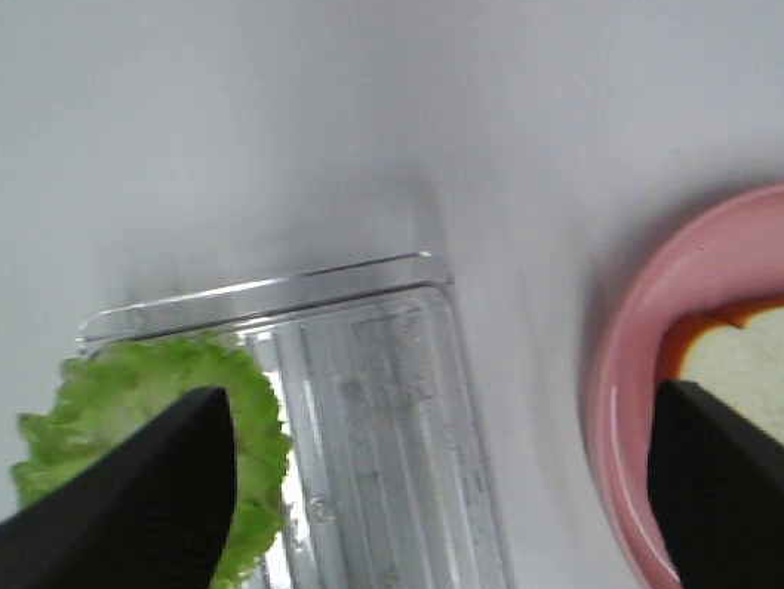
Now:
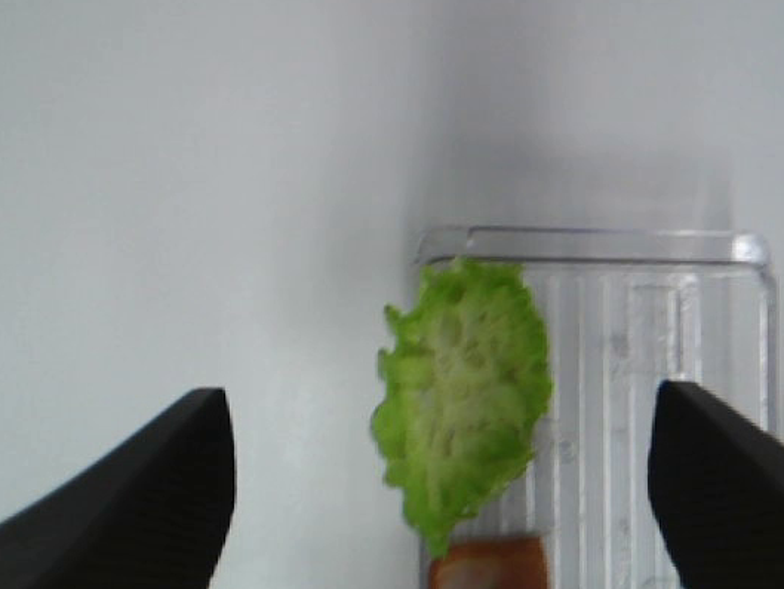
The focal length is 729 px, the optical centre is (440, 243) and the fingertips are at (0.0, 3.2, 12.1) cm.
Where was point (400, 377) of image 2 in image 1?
[54, 484]
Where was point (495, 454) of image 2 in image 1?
[240, 533]
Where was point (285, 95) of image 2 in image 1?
out of view
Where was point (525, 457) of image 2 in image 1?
[273, 528]
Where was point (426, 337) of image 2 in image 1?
[101, 433]
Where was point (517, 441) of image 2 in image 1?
[262, 512]
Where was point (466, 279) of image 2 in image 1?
[130, 363]
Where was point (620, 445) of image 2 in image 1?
[374, 491]
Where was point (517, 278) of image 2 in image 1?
[215, 344]
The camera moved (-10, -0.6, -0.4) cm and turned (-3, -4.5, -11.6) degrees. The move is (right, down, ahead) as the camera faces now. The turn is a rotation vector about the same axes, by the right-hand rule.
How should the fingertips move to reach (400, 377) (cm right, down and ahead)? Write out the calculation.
Match in image 1: (54, 484)
Lens distortion: small
Without the rotation = (54, 484) rotated by (3, 4.5, 11.6) degrees = (94, 362)
Shift in x = 94 - 400 = -306 px
Pixels from centre = 94 - 440 = -346 px
Depth = (focal length * move right - pixels from centre * move ahead) / shift = (729 * (-10) - (-346) * (-0.4)) / (-306) = (-7290 - 138.4) / (-306) = -7428.4 / (-306) = 24.3 cm
Right of the camera = (x - centre x) * depth / focal length = (400 - 440) * 24.3 / 729 = -1.3 cm
Down from the camera = (y - centre y) * depth / focal length = (377 - 243) * 24.3 / 729 = 4.5 cm
Offset = (right, down, depth) - fingertips = (-1.3, 4.5, 24.3) - (0.0, 3.2, 12.1) = (-1.3, 1.3, 12.2) cm
Between the fingers? no
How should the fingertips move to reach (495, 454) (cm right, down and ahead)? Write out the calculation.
Match in image 1: (240, 533)
Lens distortion: small
Without the rotation = (240, 533) rotated by (3, 4.5, 11.6) degrees = (255, 446)
Shift in x = 255 - 495 = -240 px
Pixels from centre = 255 - 440 = -185 px
Depth = (focal length * move right - pixels from centre * move ahead) / shift = (729 * (-10) - (-185) * (-0.4)) / (-240) = (-7290 - 74) / (-240) = -7364 / (-240) = 30.7 cm
Right of the camera = (x - centre x) * depth / focal length = (495 - 440) * 30.7 / 729 = 2.3 cm
Down from the camera = (y - centre y) * depth / focal length = (454 - 243) * 30.7 / 729 = 8.9 cm
Offset = (right, down, depth) - fingertips = (2.3, 8.9, 30.7) - (0.0, 3.2, 12.1) = (2.3, 5.7, 18.6) cm
Between the fingers? no
